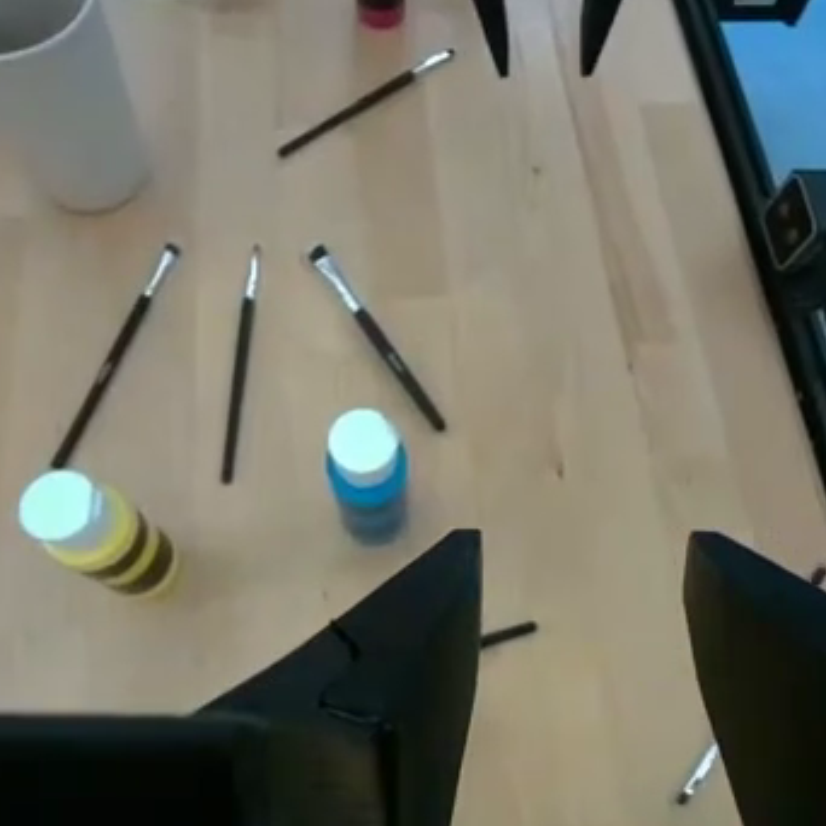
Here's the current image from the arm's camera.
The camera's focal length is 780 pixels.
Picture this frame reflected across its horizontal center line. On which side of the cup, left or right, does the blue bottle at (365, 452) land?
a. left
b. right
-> b
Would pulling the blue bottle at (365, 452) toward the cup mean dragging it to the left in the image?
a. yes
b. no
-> a
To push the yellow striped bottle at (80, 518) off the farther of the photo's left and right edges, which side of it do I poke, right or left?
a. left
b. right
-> a
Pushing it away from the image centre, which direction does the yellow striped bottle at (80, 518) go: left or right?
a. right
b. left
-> b
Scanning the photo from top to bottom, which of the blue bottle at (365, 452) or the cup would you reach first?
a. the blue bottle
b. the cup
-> b
